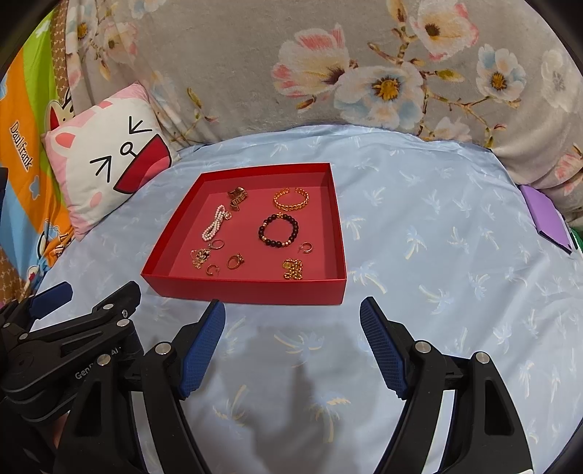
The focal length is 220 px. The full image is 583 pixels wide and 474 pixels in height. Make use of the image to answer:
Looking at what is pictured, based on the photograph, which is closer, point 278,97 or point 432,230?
point 432,230

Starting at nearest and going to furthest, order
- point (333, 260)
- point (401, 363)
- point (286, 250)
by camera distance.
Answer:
1. point (401, 363)
2. point (333, 260)
3. point (286, 250)

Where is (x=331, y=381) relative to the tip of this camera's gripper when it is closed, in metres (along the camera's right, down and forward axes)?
(0.036, 0.095, 0.058)

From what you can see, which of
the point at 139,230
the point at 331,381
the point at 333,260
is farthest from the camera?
the point at 139,230

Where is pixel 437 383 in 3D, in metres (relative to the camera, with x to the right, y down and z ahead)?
(0.044, 0.042, 0.049)

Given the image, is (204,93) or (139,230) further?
(204,93)

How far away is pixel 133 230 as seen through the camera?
0.38 metres

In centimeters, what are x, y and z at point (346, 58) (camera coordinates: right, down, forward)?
(11.4, -40.0, 35.0)

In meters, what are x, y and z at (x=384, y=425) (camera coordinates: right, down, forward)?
(0.085, 0.167, 0.147)

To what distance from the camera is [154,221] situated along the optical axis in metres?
0.39

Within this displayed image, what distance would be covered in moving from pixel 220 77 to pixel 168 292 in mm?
493

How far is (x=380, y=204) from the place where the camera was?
13.98 inches

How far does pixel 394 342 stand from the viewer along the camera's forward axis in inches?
2.89

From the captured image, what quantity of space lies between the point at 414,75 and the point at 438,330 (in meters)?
0.51

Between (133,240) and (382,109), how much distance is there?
0.62 meters

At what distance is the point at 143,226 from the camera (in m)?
0.38

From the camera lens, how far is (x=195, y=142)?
0.59m

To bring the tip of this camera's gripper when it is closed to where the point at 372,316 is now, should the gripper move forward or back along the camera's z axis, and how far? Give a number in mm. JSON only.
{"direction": "back", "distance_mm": 35}

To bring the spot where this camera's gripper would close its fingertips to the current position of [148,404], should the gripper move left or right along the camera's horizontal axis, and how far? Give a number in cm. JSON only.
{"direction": "left", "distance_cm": 4.2}

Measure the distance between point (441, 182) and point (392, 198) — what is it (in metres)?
0.13

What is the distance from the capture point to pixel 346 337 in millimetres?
219

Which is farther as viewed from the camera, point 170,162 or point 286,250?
point 170,162

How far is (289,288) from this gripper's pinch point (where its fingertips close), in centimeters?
9.4

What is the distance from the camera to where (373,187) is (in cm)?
38.3

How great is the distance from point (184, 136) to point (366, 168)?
0.53 metres

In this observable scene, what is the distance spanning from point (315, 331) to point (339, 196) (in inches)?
9.40

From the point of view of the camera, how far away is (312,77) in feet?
1.33
